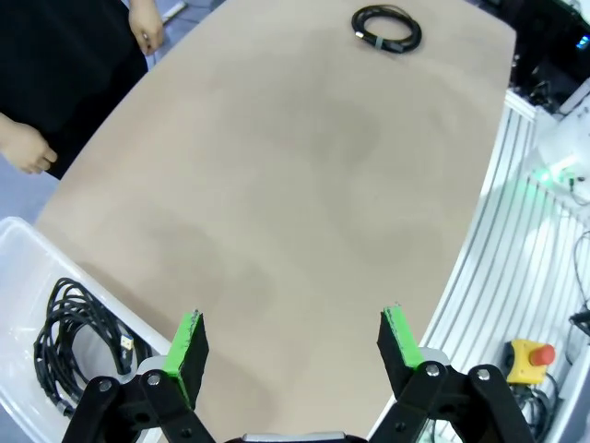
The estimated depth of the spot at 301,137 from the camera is 48.3 cm.
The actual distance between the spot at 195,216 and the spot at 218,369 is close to 20.7 cm.
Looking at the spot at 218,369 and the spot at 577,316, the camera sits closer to the spot at 218,369.
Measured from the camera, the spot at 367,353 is 39.4 cm away.
